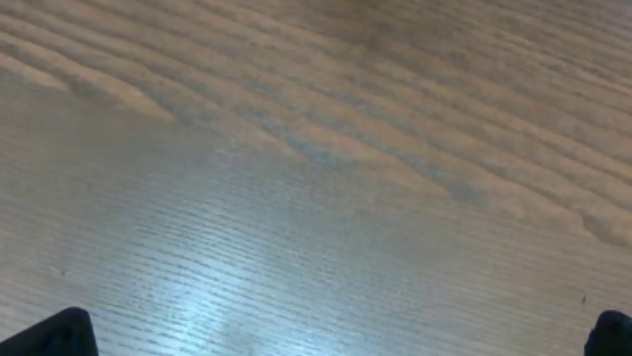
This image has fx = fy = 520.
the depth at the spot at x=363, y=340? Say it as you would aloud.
thirty-one centimetres

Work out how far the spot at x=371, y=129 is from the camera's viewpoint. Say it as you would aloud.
twenty-nine centimetres

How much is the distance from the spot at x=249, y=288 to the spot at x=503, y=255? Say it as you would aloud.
fifteen centimetres

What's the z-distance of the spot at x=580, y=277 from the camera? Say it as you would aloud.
thirty centimetres

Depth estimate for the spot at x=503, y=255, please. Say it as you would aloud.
thirty centimetres

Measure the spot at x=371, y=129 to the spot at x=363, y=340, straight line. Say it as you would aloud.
twelve centimetres

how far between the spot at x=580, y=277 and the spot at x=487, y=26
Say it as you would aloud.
sixteen centimetres

